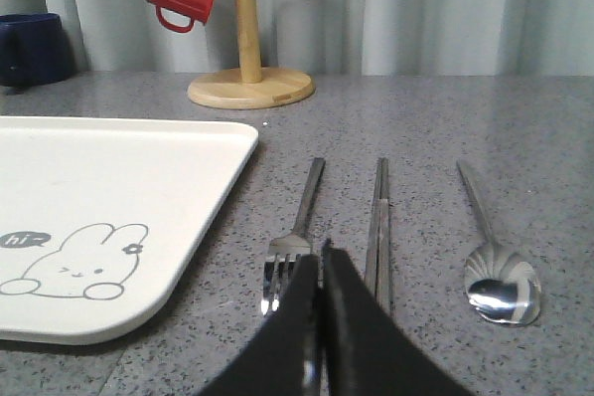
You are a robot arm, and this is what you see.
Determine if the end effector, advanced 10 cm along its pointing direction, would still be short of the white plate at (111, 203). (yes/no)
yes

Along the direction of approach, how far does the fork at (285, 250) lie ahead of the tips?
12.9 cm

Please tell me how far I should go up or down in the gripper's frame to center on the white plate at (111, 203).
8.0 cm down

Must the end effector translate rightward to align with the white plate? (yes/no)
no

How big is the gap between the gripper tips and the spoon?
16.6 cm

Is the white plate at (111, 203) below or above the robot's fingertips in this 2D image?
above

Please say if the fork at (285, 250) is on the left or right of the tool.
left

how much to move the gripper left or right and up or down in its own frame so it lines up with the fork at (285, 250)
2.0 cm left, 6.9 cm down

